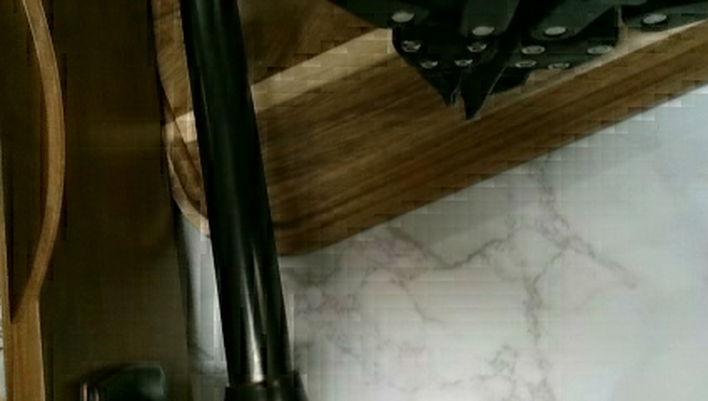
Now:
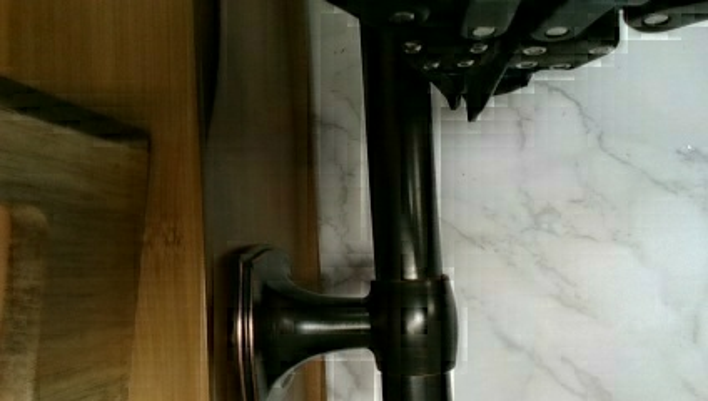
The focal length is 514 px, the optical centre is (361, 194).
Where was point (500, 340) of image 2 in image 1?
out of view
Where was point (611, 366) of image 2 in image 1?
out of view
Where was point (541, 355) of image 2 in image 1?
out of view
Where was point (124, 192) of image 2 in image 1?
out of view
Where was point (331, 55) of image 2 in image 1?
out of view
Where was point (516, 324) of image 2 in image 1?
out of view
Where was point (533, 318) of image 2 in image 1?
out of view
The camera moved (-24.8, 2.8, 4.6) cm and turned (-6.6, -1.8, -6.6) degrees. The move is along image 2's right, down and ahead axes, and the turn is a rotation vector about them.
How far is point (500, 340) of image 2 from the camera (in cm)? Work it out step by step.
Same point in image 1: out of view, so can't triangulate
Estimated depth ≈ 23.2 cm
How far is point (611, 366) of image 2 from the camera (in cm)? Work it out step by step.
Same point in image 1: out of view, so can't triangulate
Estimated depth ≈ 22.5 cm
